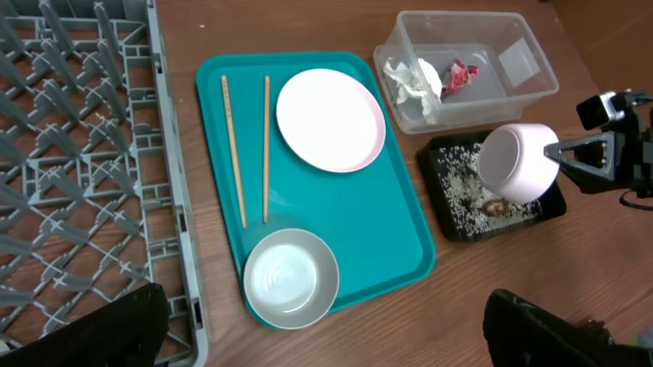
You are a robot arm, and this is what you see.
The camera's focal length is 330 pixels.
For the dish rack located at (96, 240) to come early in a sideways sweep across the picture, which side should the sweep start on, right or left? left
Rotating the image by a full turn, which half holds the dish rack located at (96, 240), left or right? left
